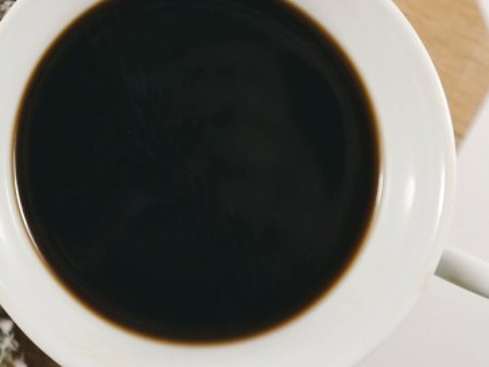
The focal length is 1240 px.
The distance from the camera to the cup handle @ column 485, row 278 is 0.238 m.
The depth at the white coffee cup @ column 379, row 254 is 0.242 m.
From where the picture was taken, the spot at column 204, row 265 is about 0.250 m away.
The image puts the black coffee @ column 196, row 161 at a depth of 0.249 m.
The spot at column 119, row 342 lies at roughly 0.243 m from the camera.
